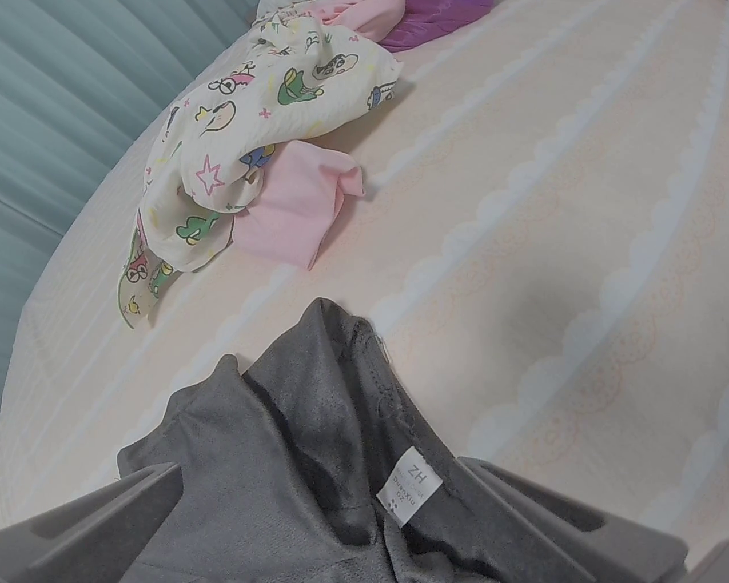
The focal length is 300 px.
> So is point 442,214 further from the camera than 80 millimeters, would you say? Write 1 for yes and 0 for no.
1
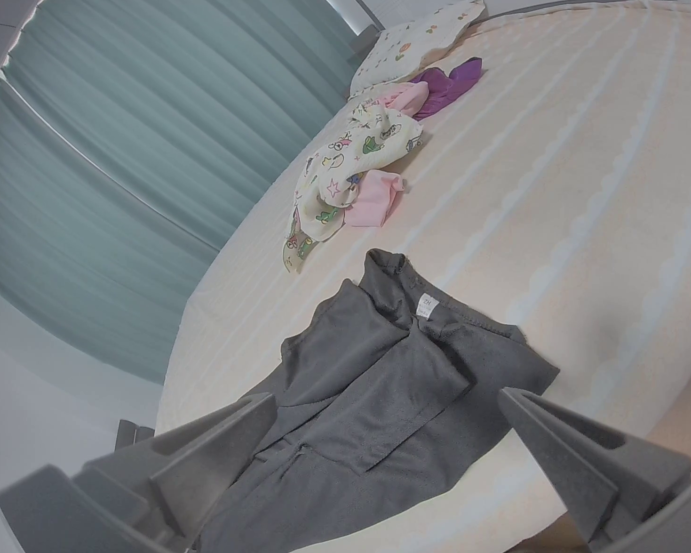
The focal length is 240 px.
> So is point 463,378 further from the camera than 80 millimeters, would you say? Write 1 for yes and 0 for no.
1
